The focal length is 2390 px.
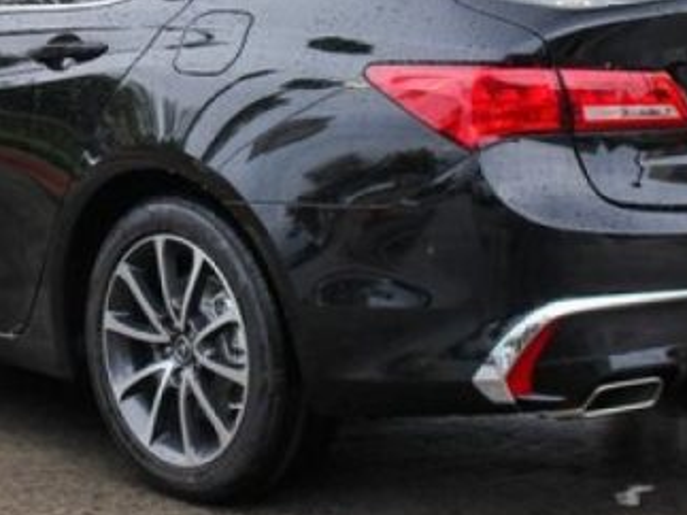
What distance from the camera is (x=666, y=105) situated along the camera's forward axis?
16.3ft

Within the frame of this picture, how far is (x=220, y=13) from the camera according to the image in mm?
5373

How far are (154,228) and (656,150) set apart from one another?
1.17 metres

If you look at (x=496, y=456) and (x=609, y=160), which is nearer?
(x=609, y=160)

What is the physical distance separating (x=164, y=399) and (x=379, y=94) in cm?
95

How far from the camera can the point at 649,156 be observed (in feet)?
16.2

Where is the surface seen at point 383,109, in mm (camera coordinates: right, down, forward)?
(85, -309, 4996)

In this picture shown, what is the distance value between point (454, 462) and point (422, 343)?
0.90 meters

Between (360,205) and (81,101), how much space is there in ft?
2.90

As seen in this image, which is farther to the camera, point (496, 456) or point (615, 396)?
point (496, 456)

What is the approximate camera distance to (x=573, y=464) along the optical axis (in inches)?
228

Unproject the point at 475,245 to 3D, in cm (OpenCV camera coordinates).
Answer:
(27, -2, 488)

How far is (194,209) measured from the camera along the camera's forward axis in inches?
209

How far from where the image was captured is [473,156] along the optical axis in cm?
489

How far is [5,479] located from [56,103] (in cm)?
90

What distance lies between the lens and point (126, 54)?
5489mm

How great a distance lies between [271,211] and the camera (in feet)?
16.8

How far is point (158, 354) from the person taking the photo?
18.1 ft

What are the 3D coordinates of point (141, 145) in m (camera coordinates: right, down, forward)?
(-0.45, -0.25, 5.35)

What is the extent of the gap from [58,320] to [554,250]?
139cm
